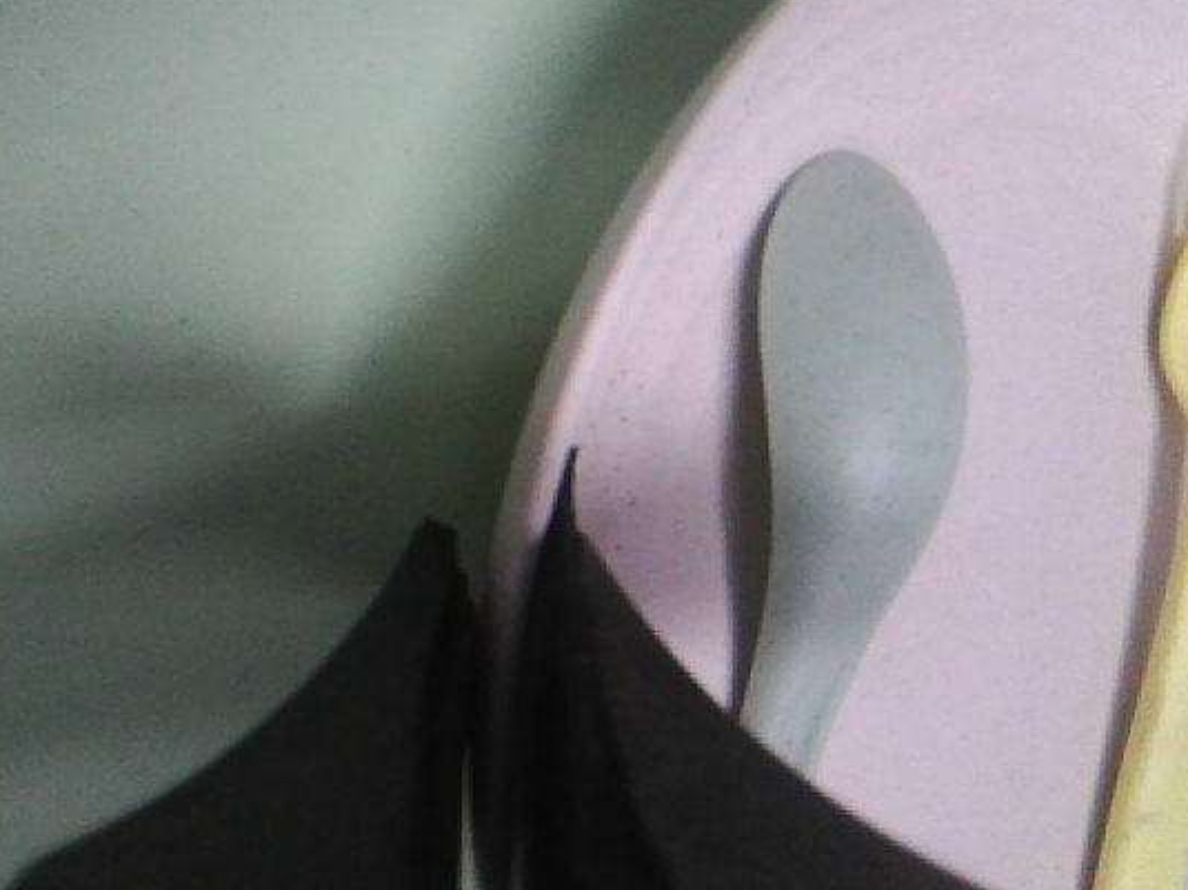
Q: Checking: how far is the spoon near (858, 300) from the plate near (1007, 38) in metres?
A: 0.050 m
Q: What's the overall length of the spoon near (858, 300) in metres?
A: 0.080 m
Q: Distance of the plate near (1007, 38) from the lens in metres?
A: 0.169 m
